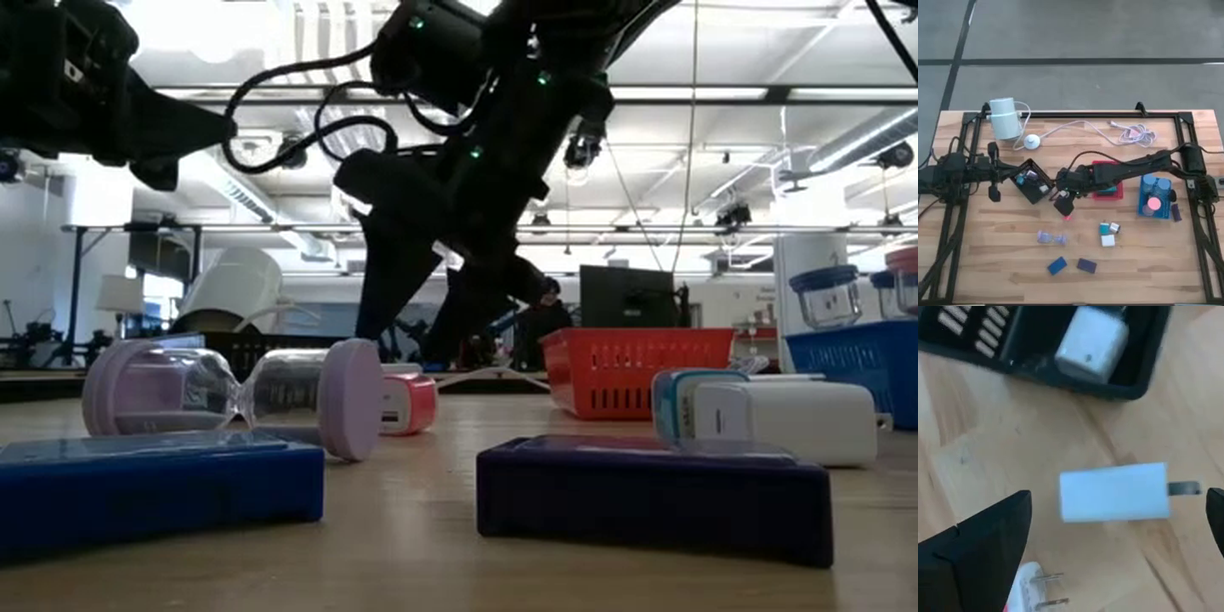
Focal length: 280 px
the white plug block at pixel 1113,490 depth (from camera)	5in.
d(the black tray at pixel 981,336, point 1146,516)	5in.
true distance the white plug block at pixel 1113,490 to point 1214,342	4in.
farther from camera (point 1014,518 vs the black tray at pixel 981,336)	The black tray at pixel 981,336.
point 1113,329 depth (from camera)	5in.
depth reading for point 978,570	3in.
